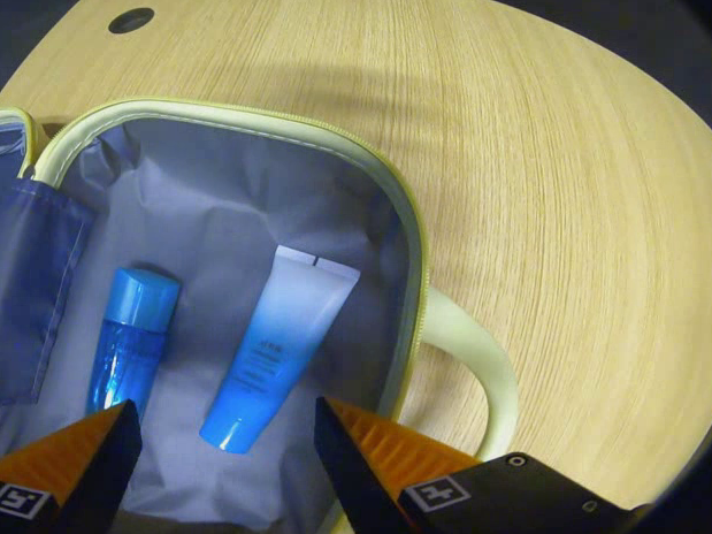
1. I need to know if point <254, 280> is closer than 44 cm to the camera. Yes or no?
Yes.
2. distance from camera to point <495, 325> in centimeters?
24 cm.
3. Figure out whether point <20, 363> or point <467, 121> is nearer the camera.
Point <20, 363>.
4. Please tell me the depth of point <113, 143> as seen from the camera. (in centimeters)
19 cm.
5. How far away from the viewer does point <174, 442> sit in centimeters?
18 cm.
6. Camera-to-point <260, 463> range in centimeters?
19 cm.
